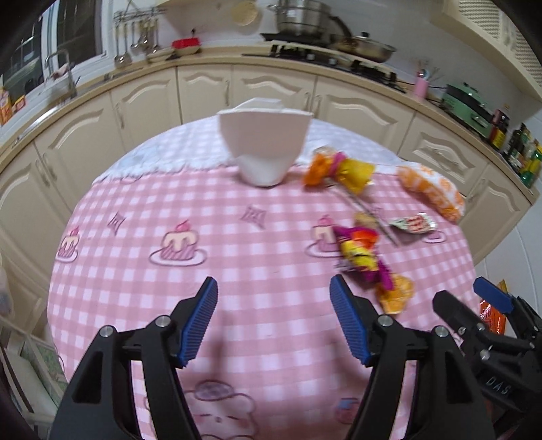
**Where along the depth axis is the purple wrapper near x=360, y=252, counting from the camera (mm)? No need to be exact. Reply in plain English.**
Somewhere near 152 mm.

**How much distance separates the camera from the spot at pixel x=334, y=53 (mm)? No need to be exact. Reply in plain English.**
About 627 mm.

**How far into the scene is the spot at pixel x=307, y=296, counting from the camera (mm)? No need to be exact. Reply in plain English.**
I'd say 160 mm.

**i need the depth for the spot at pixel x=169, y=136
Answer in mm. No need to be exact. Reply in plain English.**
Approximately 311 mm.

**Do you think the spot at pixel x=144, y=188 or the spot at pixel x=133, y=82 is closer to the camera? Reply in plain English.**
The closer one is the spot at pixel x=144, y=188.

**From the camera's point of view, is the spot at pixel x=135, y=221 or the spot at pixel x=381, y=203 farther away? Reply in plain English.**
The spot at pixel x=381, y=203 lies farther out.

